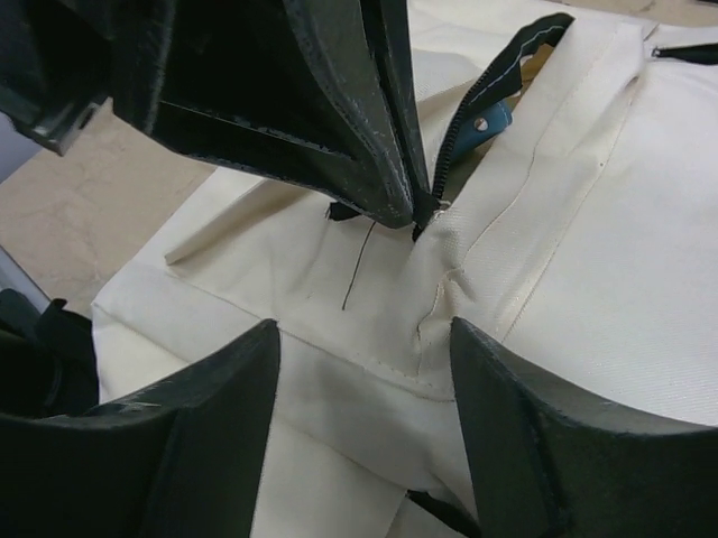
(1) More than 100 millimetres between the camera and the point at <700, 47>? Answer yes or no.
Solution: yes
(2) More than 100 millimetres between the camera and the zipper at <469, 109>? Answer yes or no.
Solution: yes
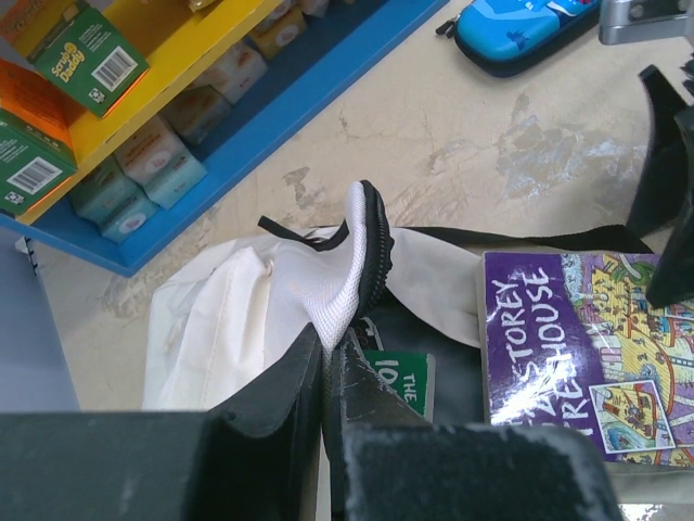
(3) More than 620 millimetres between the camera and the green book at <411, 383>? Answer yes or no.
Solution: no
(4) More than 780 millimetres between the camera and the point at <448, 161>? Answer yes or no.
Solution: no
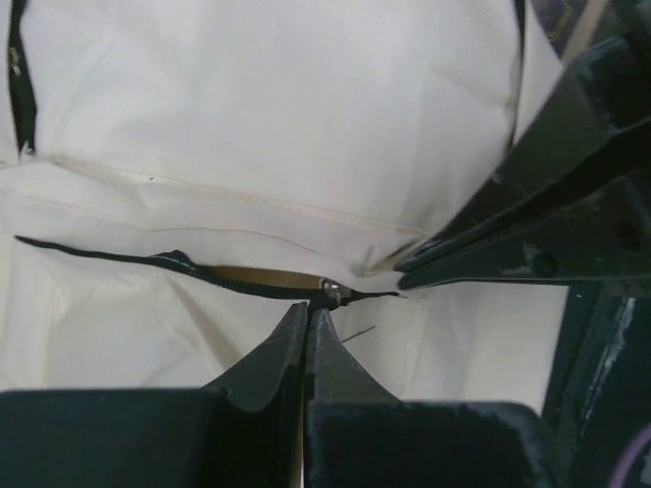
(5) More than 99 millimetres between the camera and the black zip at <204, 272>? Answer yes or no.
Solution: yes
(6) More than 100 millimetres between the camera and the bag at <265, 123>? Answer yes or no.
Solution: yes
